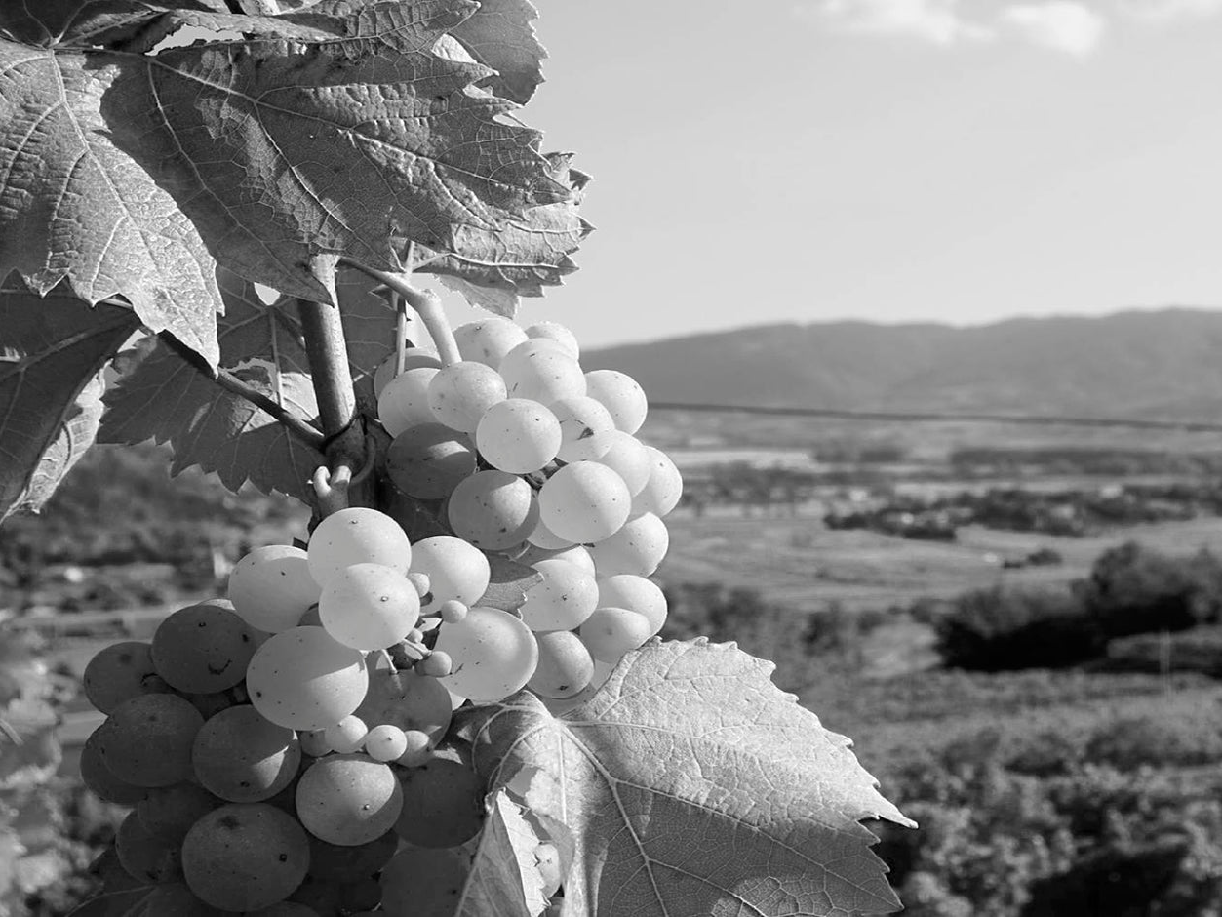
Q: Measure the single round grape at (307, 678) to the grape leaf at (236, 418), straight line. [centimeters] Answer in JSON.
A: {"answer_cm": 7.0}
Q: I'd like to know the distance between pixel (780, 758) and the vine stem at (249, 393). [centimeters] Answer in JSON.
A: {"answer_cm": 8.8}
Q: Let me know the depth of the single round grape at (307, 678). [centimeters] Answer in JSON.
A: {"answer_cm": 25.2}
